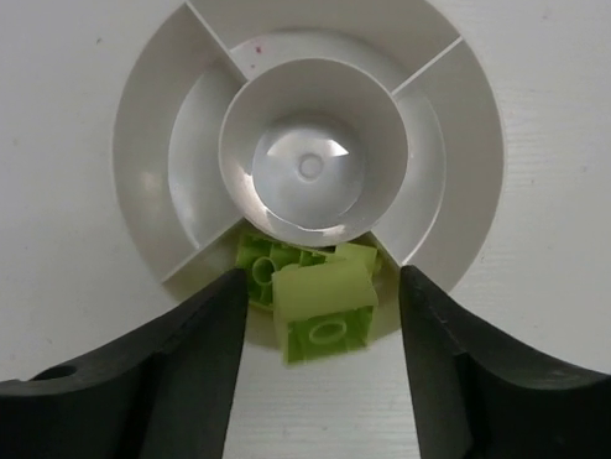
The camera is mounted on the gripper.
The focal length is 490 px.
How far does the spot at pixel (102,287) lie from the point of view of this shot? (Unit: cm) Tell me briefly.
Somewhere near 27.7 centimeters.
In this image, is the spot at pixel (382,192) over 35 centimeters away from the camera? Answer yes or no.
No
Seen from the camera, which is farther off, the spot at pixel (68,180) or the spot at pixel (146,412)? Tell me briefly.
The spot at pixel (68,180).
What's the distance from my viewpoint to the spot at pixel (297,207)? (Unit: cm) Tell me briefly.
About 25.2 centimeters.
